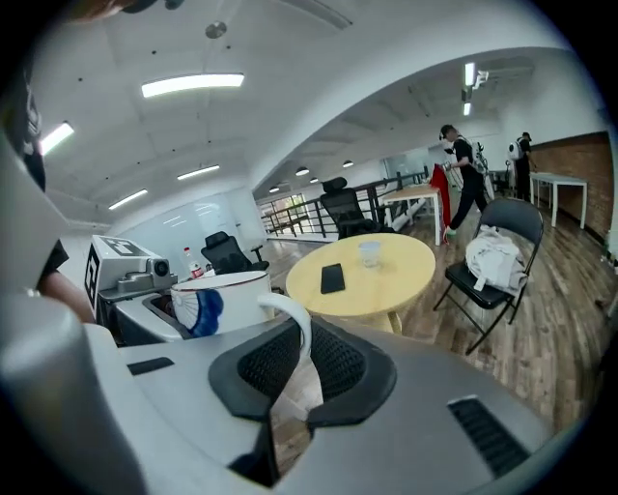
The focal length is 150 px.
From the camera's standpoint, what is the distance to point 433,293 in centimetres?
99.9

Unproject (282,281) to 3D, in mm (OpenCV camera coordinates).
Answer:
(-369, 559, 2186)

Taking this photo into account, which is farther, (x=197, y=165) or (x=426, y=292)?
(x=197, y=165)

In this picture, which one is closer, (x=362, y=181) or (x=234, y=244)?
(x=234, y=244)

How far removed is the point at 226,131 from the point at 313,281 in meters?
4.946

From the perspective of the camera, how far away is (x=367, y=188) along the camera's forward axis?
203.4 cm

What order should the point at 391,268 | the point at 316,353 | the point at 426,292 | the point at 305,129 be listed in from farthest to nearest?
the point at 305,129
the point at 426,292
the point at 391,268
the point at 316,353

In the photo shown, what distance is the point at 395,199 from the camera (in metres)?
1.823

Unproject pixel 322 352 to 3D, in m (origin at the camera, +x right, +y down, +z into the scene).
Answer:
(0.011, 0.075, 0.089)

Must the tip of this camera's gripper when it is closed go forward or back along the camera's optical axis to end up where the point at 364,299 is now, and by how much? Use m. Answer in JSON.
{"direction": "forward", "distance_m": 0.256}

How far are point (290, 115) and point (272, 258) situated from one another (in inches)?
126.86

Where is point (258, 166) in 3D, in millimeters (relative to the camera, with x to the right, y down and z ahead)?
(-1570, -2560, 4307)

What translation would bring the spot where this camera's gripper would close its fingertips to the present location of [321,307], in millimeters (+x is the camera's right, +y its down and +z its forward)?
(48, 123, 285)

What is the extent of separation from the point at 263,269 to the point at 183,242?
4315 millimetres

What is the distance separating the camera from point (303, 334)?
9.9 centimetres

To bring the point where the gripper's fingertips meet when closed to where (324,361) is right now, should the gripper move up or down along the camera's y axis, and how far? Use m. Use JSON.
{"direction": "down", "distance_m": 0.027}

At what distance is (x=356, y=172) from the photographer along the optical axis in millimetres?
5002

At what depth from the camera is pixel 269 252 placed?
3.996 metres

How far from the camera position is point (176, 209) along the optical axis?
12.735ft

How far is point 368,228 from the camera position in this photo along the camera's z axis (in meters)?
1.365

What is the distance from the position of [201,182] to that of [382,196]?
18.563ft

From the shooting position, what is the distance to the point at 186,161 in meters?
3.654

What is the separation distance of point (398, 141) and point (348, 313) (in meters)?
5.742

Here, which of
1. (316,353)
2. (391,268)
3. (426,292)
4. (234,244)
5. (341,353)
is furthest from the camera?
(234,244)

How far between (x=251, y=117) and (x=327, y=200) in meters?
3.813

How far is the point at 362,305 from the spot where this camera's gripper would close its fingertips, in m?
0.298

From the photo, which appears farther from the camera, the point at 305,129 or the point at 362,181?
the point at 362,181
